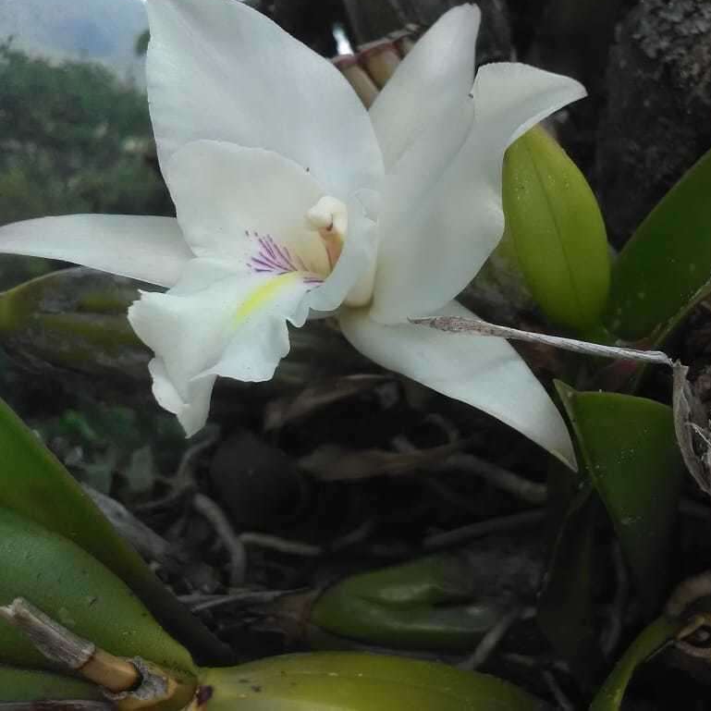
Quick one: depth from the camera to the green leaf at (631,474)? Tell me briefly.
Somewhere near 22.7 cm.

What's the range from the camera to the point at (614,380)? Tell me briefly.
Close to 24.3 cm.

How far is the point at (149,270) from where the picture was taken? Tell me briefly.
Roughly 24.4 cm.

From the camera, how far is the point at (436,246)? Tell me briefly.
Close to 22.7 cm.

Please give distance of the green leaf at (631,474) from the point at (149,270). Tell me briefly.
They're about 11.0 cm apart.

